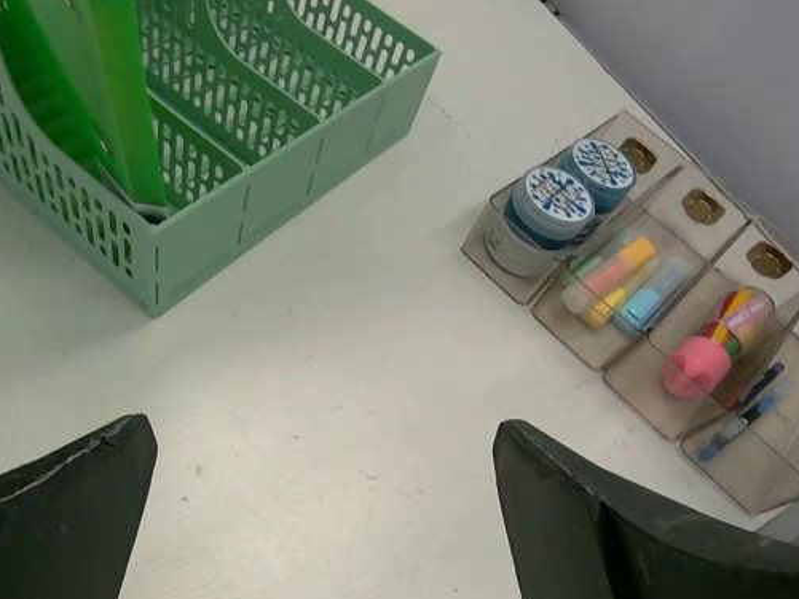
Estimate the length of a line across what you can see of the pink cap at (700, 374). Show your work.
True span ≈ 4.0 cm
Edges: (676, 350), (714, 388)
Span in the image = √((714 − 676)² + (388 − 350)²) = 54 px
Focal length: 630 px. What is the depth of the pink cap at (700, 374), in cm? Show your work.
Depth = focal length × true span ÷ span in the image = 630 × 4.0 ÷ 54 = 46.7 cm
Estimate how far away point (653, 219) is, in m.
0.630
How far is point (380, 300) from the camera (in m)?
0.490
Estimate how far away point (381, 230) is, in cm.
52.8
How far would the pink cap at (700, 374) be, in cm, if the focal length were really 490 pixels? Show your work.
Depth = focal length × true span ÷ span in the image = 490 × 4.0 ÷ 54 = 36.3 cm
